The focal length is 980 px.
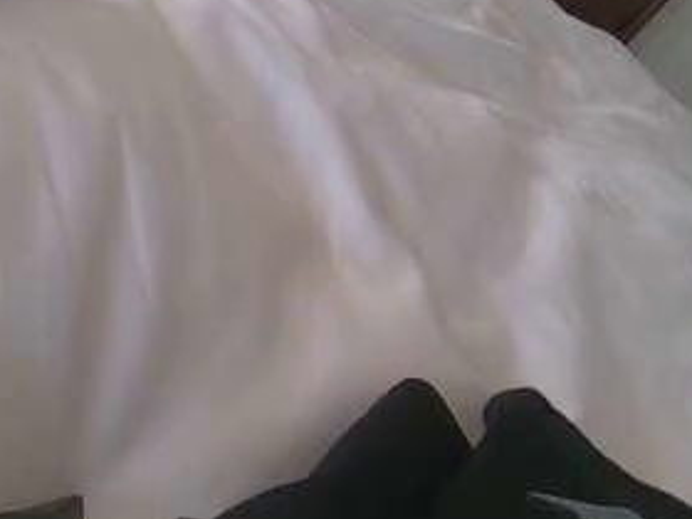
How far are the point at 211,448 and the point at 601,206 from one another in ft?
1.542

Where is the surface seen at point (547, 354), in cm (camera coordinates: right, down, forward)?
(8.3, 4.0, 41.4)

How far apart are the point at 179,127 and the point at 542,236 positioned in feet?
0.872

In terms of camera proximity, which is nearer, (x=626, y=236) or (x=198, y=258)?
(x=198, y=258)

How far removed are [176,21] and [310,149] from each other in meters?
0.074

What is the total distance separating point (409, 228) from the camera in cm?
39.7

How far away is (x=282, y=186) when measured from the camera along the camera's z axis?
13.40 inches

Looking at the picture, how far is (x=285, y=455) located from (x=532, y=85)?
2.127ft

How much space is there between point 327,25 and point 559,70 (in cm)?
56.5

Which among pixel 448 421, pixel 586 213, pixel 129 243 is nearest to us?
pixel 129 243

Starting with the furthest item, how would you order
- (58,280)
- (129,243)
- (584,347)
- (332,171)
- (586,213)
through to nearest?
1. (586,213)
2. (584,347)
3. (332,171)
4. (129,243)
5. (58,280)

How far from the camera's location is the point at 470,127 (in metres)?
0.563

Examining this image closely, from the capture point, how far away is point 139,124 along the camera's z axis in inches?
10.83

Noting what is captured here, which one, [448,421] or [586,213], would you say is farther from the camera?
[586,213]

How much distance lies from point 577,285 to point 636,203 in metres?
0.248

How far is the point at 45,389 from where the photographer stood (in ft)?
0.602

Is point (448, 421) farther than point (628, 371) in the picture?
No

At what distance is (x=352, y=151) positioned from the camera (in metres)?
0.397

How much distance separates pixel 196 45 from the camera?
37.7cm

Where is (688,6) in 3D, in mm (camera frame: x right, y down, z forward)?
(1057, -787, 3171)

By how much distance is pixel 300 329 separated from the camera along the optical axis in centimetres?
27.7

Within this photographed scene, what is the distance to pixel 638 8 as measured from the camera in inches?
109.07

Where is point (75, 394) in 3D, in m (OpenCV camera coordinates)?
(-0.054, 0.027, 0.190)
